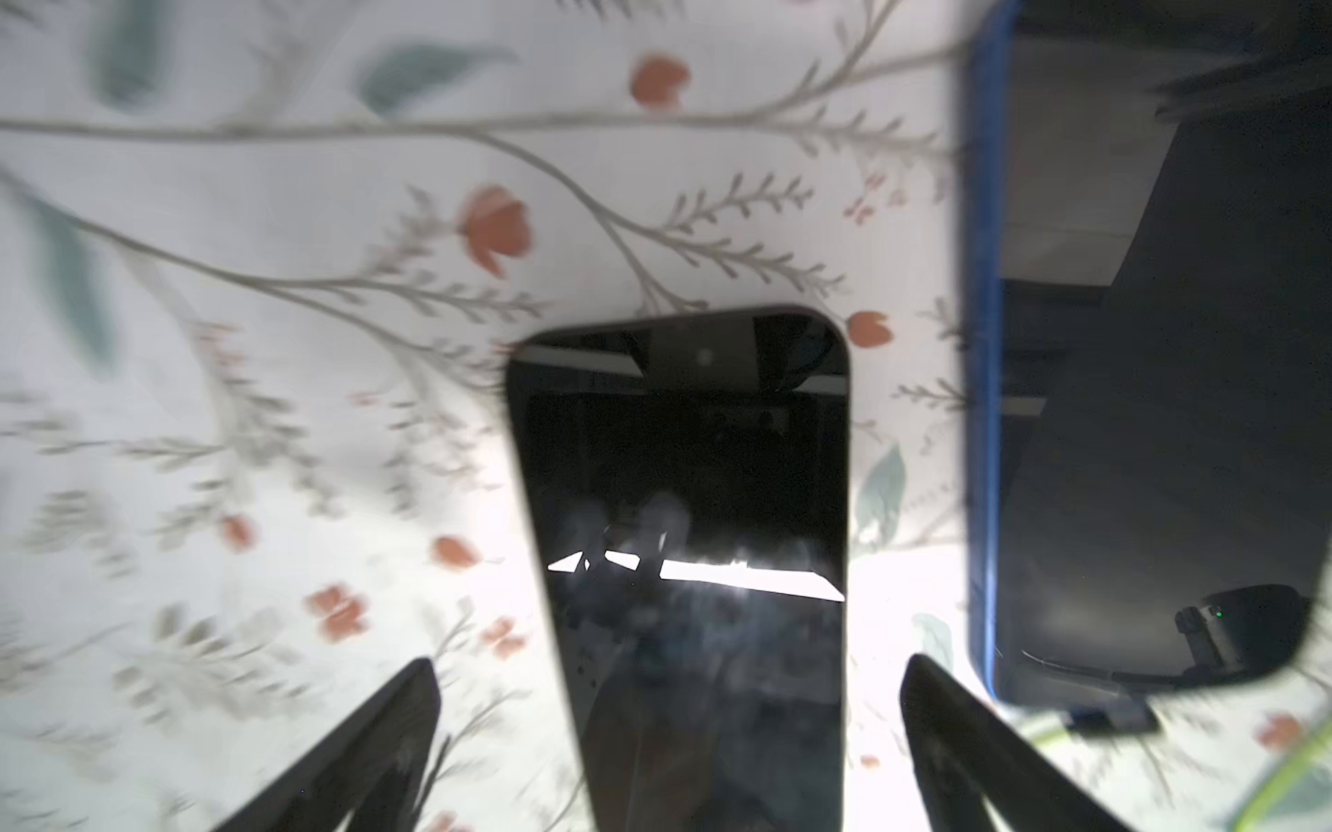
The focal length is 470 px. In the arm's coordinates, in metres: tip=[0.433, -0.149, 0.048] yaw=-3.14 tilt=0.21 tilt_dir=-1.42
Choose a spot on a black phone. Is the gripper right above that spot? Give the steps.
Black phone: at (685, 539)
Going straight down, the gripper lands at: (668, 602)
Error right in the picture ≈ 0.004 m
Error up in the picture ≈ 0.017 m
Picture right, in the arm's axes = (cos(yaw), sin(yaw)) = (cos(-3.14), sin(-3.14)) = (-1.000, -0.002)
Picture up, in the arm's axes = (-sin(yaw), cos(yaw)) = (0.002, -1.000)
Move = error right * picture right + error up * picture up = 0.004 * (-1.000, -0.002) + 0.017 * (0.002, -1.000) = (-0.004, -0.017) m
Goal = tip + move = (0.433, -0.149) + (-0.004, -0.017) = (0.429, -0.166) m
Length of the move = sqrt((-0.004)^2 + (-0.017)^2) = 0.017 m
Lined up (within 0.02 m)? 0.017 < 0.02, so yes
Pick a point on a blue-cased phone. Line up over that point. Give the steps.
Blue-cased phone: at (1154, 431)
Going straight down, the gripper lands at: (668, 602)
Error right in the picture ≈ 0.098 m
Error up in the picture ≈ 0.046 m
Picture right, in the arm's axes = (cos(yaw), sin(yaw)) = (cos(-3.14), sin(-3.14)) = (-1.000, -0.002)
Picture up, in the arm's axes = (-sin(yaw), cos(yaw)) = (0.002, -1.000)
Move = error right * picture right + error up * picture up = 0.098 * (-1.000, -0.002) + 0.046 * (0.002, -1.000) = (-0.098, -0.046) m
Goal = tip + move = (0.433, -0.149) + (-0.098, -0.046) = (0.335, -0.195) m
Length of the move = sqrt((-0.098)^2 + (-0.046)^2) = 0.108 m
Already lined up (within 0.02 m)? 0.108 >= 0.02, so no
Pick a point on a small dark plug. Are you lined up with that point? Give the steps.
Small dark plug: at (1102, 719)
Going straight down, the gripper lands at: (668, 602)
Error right in the picture ≈ 0.111 m
Error up in the picture ≈ -0.027 m
Picture right, in the arm's axes = (cos(yaw), sin(yaw)) = (cos(-3.14), sin(-3.14)) = (-1.000, -0.002)
Picture up, in the arm's axes = (-sin(yaw), cos(yaw)) = (0.002, -1.000)
Move = error right * picture right + error up * picture up = 0.111 * (-1.000, -0.002) + (-0.027) * (0.002, -1.000) = (-0.111, 0.027) m
Goal = tip + move = (0.433, -0.149) + (-0.111, 0.027) = (0.322, -0.122) m
Length of the move = sqrt((-0.111)^2 + 0.027^2) = 0.114 m
Lined up (within 0.02 m)? 0.114 >= 0.02, so no
